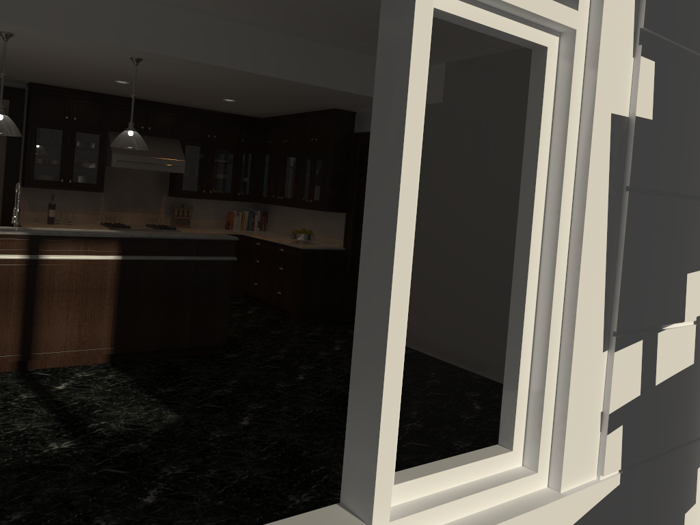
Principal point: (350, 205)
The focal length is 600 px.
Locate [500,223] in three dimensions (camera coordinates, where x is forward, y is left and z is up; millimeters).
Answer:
(5485, -1370, -161)

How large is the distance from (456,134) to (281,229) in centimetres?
364

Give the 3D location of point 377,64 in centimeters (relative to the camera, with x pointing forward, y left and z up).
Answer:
(176, -8, 41)

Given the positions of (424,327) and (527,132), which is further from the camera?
(424,327)

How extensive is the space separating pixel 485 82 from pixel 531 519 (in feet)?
14.5

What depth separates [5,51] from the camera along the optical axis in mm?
4646

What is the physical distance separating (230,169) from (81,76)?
2.69m

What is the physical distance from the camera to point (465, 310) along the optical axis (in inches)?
227

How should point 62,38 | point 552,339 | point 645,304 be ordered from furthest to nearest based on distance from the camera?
point 62,38, point 645,304, point 552,339

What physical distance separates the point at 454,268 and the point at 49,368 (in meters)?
3.66

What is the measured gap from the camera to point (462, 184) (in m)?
5.91

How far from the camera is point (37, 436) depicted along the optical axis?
139 inches

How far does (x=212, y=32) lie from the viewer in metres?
5.22

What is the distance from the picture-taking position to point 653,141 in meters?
2.29

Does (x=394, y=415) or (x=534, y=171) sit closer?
(x=394, y=415)

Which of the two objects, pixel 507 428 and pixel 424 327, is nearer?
pixel 507 428

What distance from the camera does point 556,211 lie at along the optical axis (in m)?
2.10

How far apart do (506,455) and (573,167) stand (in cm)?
103

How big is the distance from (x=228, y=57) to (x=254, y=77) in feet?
1.36

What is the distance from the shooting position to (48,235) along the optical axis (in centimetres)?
464

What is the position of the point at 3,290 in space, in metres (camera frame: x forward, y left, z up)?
(4.50, 2.59, -0.63)

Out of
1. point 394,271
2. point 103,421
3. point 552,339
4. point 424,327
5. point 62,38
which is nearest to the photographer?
point 394,271

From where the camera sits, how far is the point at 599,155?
6.94ft
